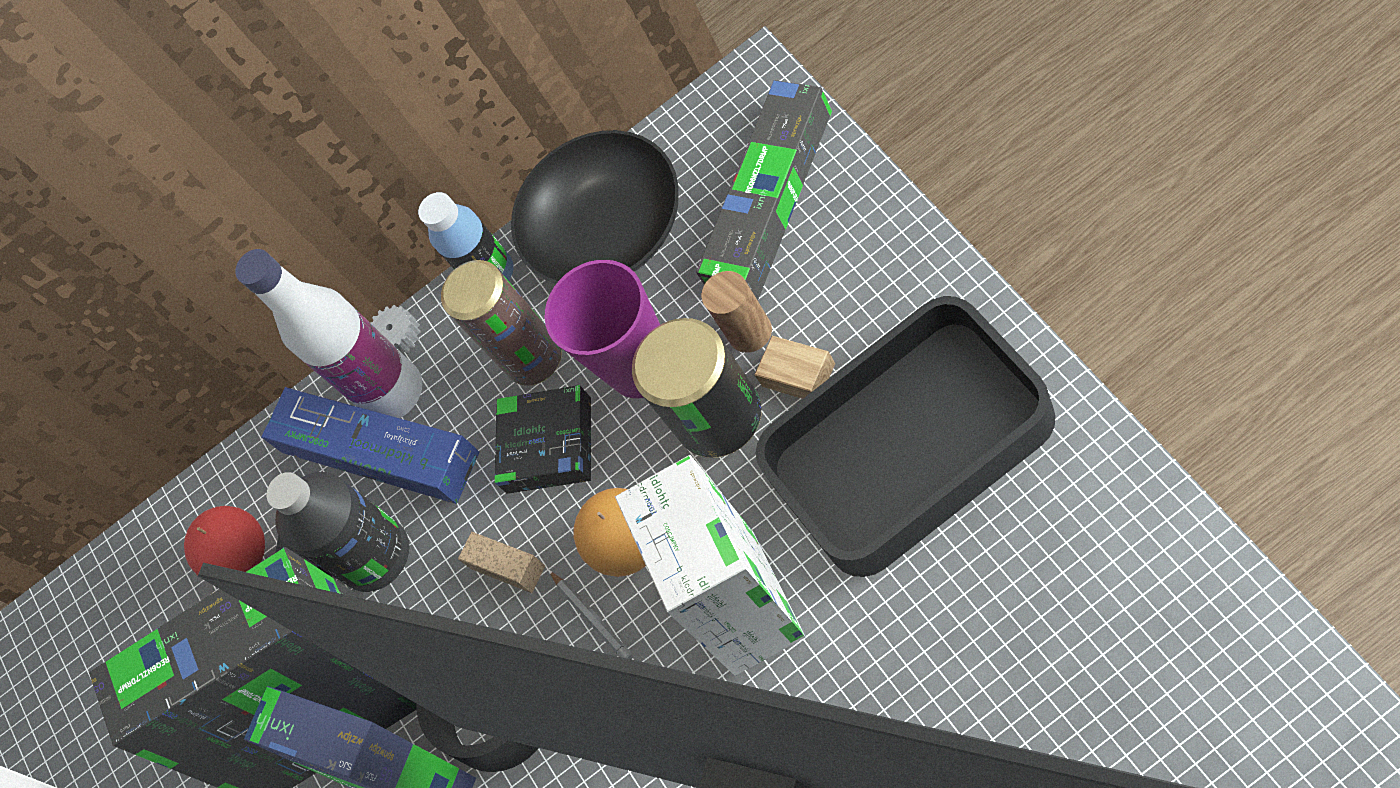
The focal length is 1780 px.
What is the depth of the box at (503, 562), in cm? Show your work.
Physical size ≈ 6.7 cm
Endpoints: (464, 547), (539, 577)
Size in the image = sqrt((539 - 464)^2 + (577 - 547)^2) = 81 px
Depth = focal length * physical size / size in the image = 1780 * 6.7 / 81 = 147.2 cm
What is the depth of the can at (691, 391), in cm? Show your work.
Physical size ≈ 7.1 cm
Endpoints: (658, 414), (736, 361)
Size in the image = sqrt((736 - 658)^2 + (414 - 361)^2) = 94 px
Depth = focal length * physical size / size in the image = 1780 * 7.1 / 94 = 134.4 cm
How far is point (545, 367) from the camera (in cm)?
148.7
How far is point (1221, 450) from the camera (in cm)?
208.0
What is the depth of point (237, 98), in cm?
168.0
